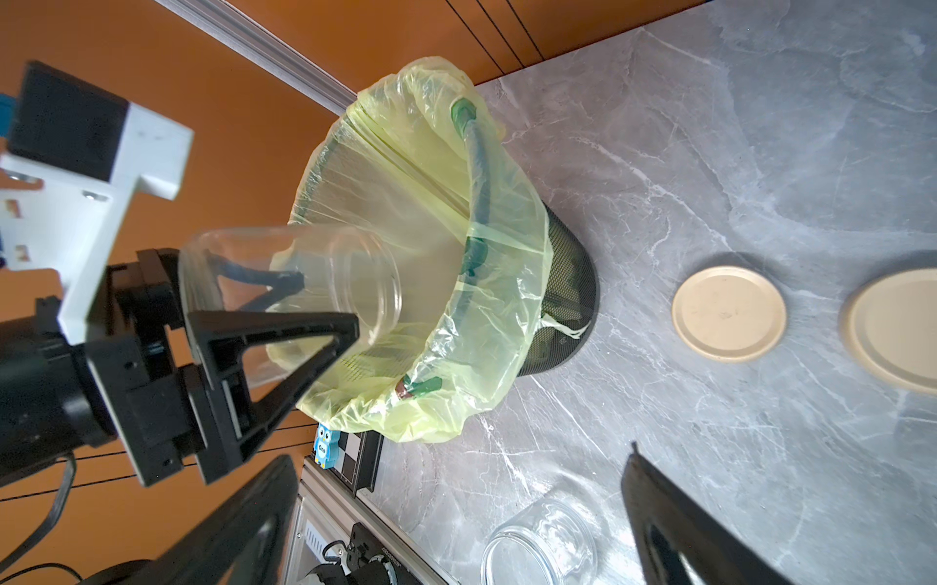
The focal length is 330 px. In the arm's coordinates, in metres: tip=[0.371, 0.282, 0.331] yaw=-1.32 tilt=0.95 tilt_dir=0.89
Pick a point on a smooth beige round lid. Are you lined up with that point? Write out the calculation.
Smooth beige round lid: at (730, 313)
Going straight down, the gripper lands at: (661, 405)
Offset right in the picture ≈ 0.065 m
Offset up in the picture ≈ 0.078 m
Picture right, in the arm's axes = (cos(yaw), sin(yaw)) = (cos(-1.32), sin(-1.32)) = (0.248, -0.969)
Picture up, in the arm's axes = (-sin(yaw), cos(yaw)) = (0.969, 0.248)
Move = offset right × picture right + offset up × picture up = 0.065 × (0.248, -0.969) + 0.078 × (0.969, 0.248) = (0.092, -0.044) m
Target = tip + move = (0.371, 0.282) + (0.092, -0.044) = (0.463, 0.238) m
Length of the move = √(0.092² + (-0.044)²) = 0.102 m
Lined up (within 0.02 m)? 0.102 ≥ 0.02, so no
